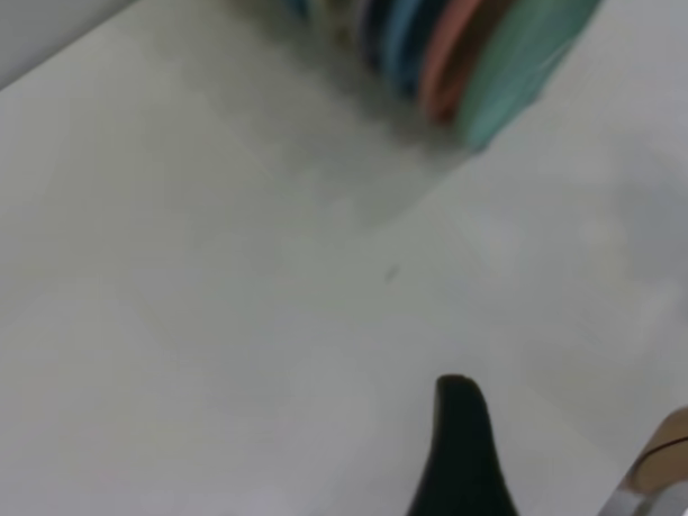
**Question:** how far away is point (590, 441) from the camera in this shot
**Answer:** about 54 cm

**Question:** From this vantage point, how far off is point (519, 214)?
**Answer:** about 61 cm

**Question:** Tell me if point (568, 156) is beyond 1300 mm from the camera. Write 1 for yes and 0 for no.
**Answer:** 0

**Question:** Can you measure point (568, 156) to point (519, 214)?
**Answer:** about 8 cm

